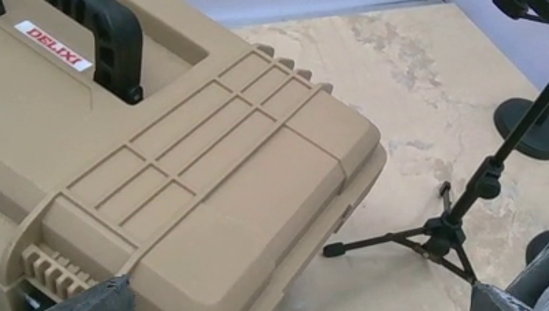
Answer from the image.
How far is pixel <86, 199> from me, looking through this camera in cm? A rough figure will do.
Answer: Depth: 31 centimetres.
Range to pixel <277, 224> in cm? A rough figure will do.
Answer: Looks like 33 centimetres.
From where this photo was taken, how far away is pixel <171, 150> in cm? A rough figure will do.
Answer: It's 35 centimetres away.
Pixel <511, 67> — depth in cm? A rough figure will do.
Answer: Pixel <511, 67> sits about 91 centimetres away.
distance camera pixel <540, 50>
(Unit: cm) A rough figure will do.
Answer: Close to 90 centimetres.
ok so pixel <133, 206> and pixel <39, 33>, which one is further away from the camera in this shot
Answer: Pixel <39, 33> is the more distant one.
